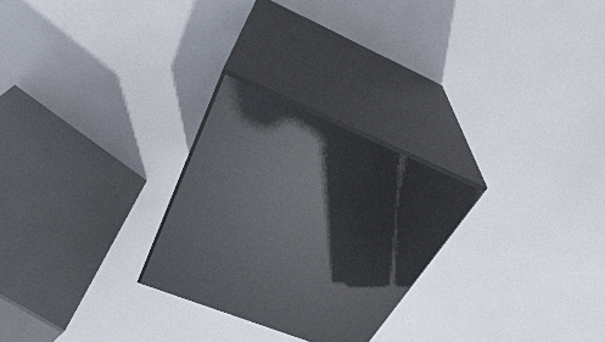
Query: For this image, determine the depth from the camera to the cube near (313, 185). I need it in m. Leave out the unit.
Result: 0.096
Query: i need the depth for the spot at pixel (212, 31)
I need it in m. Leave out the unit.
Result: 0.133
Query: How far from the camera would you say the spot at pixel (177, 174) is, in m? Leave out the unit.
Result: 0.154
